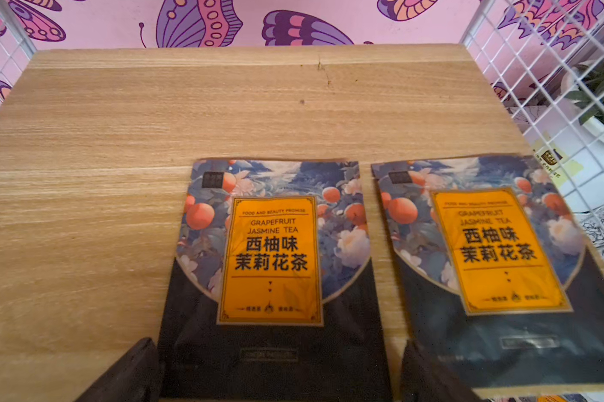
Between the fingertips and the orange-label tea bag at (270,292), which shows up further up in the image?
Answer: The orange-label tea bag at (270,292)
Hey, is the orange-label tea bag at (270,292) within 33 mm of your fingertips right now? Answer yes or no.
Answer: Yes
